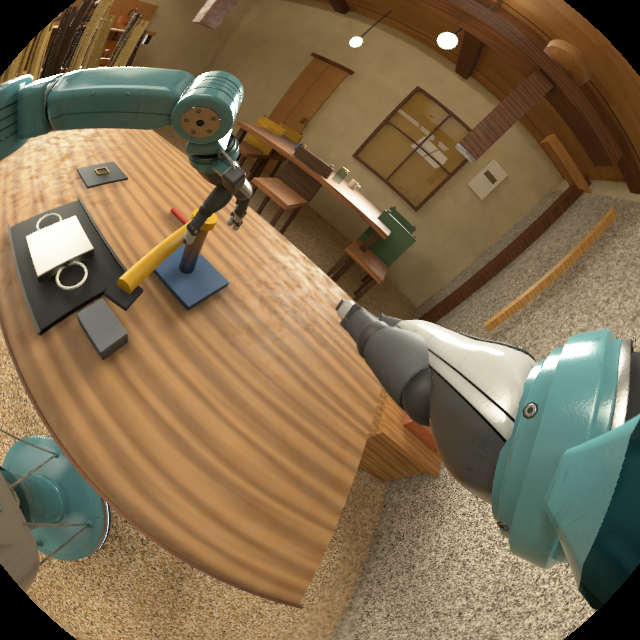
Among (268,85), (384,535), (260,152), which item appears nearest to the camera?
(384,535)

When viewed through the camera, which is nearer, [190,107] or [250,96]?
[190,107]

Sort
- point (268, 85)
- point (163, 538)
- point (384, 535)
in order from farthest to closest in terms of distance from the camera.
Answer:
point (268, 85) → point (384, 535) → point (163, 538)

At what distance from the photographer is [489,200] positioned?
8.418ft

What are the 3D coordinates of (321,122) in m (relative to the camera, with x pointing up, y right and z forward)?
(3.030, 0.023, 2.855)

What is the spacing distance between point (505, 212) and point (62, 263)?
4158 millimetres

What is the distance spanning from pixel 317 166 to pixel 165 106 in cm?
226.4

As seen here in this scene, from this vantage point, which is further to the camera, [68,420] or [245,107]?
[245,107]

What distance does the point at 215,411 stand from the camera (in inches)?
14.35

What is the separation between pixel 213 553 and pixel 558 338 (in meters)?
1.906

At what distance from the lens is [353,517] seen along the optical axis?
113.5 centimetres

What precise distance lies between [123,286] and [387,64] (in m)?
4.267

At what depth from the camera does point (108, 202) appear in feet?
1.389

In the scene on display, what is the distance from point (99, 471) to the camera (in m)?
0.187

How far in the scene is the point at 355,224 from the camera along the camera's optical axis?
11.619ft

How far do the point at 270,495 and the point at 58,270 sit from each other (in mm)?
569

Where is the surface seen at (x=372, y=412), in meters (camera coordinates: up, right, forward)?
(-0.240, 0.136, 0.588)

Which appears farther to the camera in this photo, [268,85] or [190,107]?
[268,85]

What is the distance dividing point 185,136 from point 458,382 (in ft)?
0.959

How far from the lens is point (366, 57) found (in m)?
2.022

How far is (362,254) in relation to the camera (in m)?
2.198

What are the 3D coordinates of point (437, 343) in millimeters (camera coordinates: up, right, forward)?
(-9, 45, 85)

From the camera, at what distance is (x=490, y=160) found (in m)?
2.266
